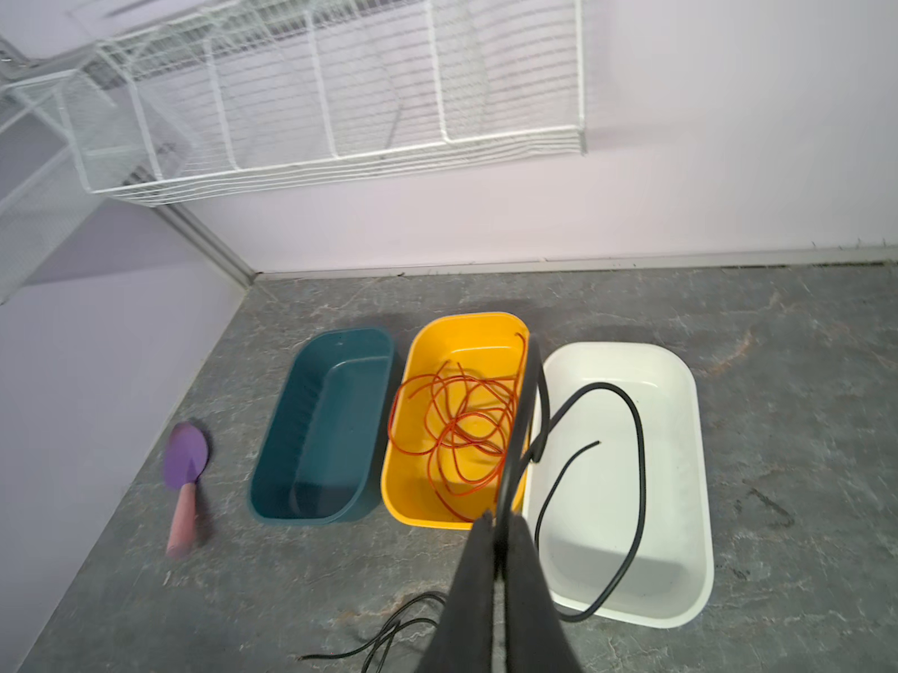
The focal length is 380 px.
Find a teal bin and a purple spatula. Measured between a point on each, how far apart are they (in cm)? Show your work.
Teal bin: at (316, 478), depth ~ 51.1 cm
Purple spatula: at (185, 450), depth ~ 59.3 cm
Offset in the image plane ~ 24.7 cm
Depth offset = 59.3 - 51.1 = 8.2 cm
Distance = sqrt(offset in the image plane**2 + depth offset**2) = sqrt(24.7**2 + 8.2**2) = 26.0 cm
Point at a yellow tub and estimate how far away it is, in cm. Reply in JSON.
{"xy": [473, 340], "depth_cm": 53.9}
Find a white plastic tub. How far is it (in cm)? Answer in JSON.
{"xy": [660, 594], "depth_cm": 35.3}
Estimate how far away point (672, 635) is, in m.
0.342
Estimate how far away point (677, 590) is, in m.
0.350
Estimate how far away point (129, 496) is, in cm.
58.6
